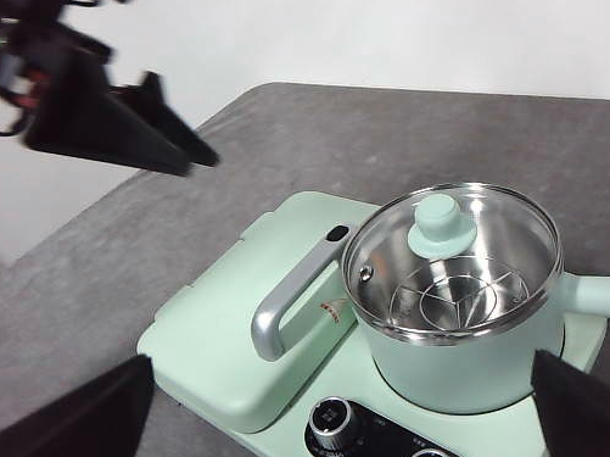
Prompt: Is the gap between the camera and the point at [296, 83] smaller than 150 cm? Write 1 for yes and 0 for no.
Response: 1

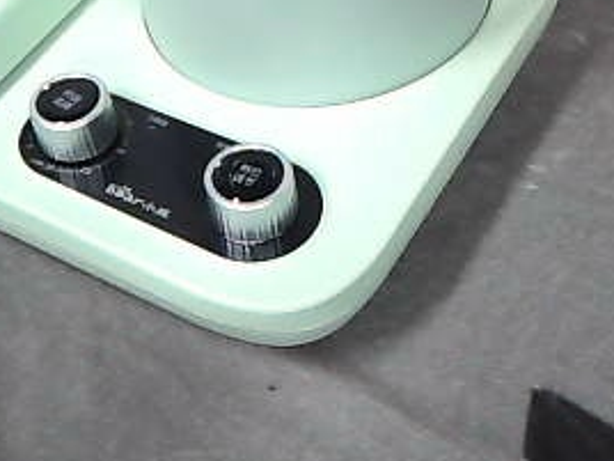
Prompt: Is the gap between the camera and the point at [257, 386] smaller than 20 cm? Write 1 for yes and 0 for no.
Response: 0

